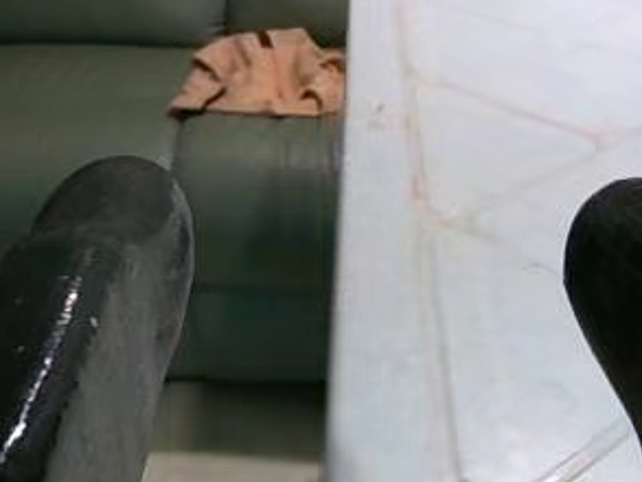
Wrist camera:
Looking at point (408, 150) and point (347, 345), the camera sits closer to point (347, 345).
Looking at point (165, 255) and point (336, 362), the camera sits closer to point (165, 255).
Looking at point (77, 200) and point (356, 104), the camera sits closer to point (77, 200).
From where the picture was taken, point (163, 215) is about 0.09 meters away.
